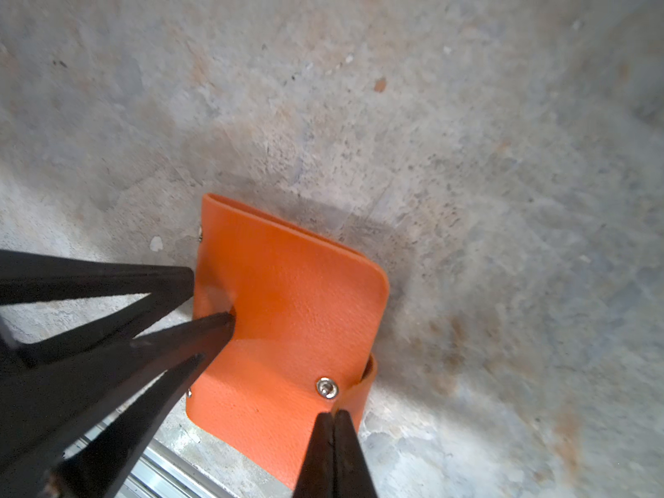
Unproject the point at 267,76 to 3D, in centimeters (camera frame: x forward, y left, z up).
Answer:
(10.0, 2.2, 5.5)

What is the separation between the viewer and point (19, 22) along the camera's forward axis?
0.132 meters

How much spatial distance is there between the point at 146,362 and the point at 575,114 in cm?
13.0

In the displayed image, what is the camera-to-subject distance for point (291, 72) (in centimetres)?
9.7

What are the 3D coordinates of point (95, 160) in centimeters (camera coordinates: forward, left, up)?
(13.6, 11.4, 4.0)

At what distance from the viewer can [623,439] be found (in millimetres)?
86

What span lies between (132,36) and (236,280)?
0.099m

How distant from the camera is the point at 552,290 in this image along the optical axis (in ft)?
0.277

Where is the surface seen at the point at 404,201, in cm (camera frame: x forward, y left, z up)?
(9.3, -2.3, 1.4)

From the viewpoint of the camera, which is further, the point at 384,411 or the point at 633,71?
the point at 384,411

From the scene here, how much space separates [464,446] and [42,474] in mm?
126

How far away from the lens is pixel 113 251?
5.77 inches

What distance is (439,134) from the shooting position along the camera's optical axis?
86mm

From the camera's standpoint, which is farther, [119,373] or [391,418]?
[391,418]

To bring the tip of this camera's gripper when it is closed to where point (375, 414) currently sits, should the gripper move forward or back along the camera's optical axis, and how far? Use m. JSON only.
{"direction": "forward", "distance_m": 0.024}

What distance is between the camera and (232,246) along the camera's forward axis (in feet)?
0.343

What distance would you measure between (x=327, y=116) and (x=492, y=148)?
0.168ft

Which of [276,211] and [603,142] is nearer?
[603,142]

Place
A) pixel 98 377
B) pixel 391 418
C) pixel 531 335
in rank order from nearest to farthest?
pixel 98 377, pixel 531 335, pixel 391 418

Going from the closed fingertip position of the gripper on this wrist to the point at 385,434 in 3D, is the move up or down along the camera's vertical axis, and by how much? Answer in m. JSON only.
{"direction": "down", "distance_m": 0.017}

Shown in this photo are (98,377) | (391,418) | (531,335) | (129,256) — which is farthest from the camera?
(129,256)

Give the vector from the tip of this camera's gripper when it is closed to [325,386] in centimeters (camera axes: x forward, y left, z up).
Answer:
(1.1, 0.0, 0.9)

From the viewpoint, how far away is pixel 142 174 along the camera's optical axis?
0.421ft

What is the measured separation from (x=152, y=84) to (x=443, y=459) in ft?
0.604

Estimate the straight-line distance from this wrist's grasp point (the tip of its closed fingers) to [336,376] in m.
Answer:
0.016

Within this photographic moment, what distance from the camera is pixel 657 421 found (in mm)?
82

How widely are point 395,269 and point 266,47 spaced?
0.272ft
